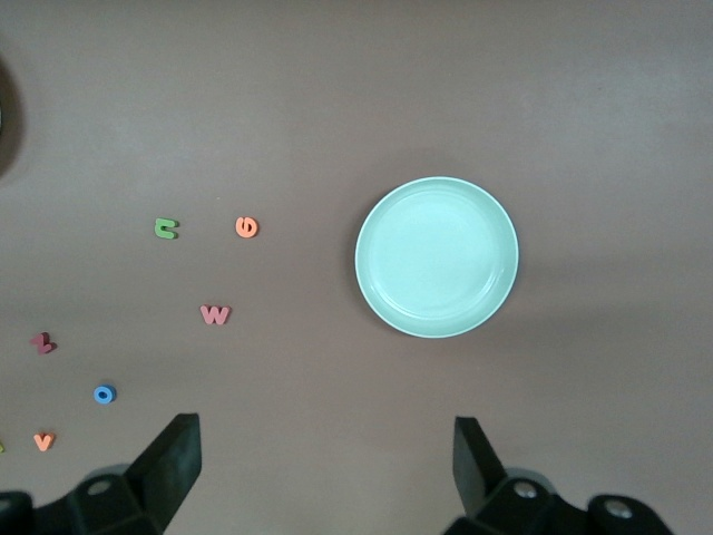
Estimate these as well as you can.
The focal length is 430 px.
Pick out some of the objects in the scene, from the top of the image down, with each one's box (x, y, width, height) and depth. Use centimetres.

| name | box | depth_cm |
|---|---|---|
| turquoise plate | [355, 177, 163, 161] | 54.1 |
| pink letter w | [201, 305, 30, 20] | 55.6 |

